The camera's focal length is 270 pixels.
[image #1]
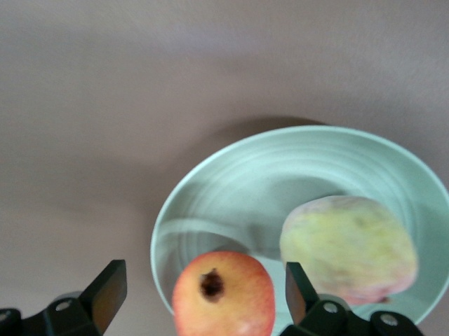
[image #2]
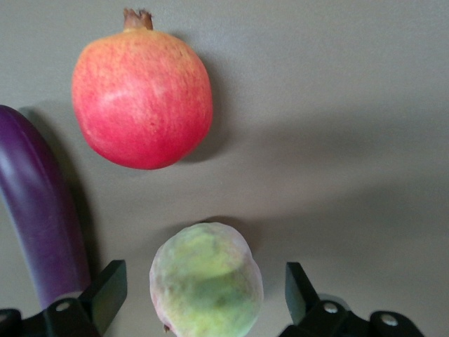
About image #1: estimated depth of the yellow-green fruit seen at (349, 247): 15.5 centimetres
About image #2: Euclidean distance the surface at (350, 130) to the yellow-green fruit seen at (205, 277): 13.4 centimetres
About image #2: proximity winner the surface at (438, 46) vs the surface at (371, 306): the surface at (438, 46)
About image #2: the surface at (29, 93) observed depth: 20.7 centimetres
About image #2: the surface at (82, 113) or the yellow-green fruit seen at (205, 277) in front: the surface at (82, 113)
